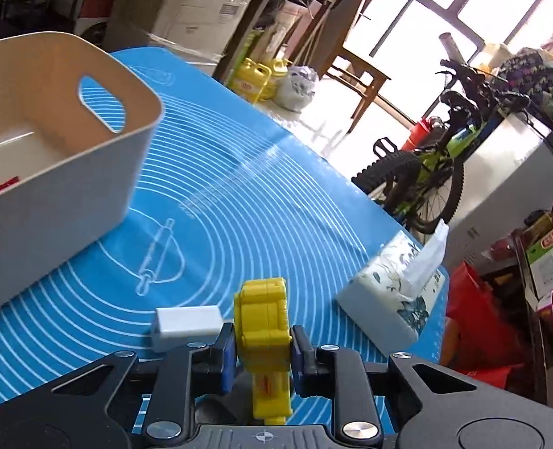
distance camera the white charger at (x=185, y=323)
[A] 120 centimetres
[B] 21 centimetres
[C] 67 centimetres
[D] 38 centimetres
B
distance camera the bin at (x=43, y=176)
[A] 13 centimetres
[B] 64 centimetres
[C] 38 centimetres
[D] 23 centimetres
A
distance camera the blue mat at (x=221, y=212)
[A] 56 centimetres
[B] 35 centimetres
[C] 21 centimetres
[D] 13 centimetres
B
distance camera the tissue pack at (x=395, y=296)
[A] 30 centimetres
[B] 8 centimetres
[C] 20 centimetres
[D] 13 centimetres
A
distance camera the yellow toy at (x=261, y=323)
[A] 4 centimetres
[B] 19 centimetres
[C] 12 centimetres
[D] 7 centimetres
C
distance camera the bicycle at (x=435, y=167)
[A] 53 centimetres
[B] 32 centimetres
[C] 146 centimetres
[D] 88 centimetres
D
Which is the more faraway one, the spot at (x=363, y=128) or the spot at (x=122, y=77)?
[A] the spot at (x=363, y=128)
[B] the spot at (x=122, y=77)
A
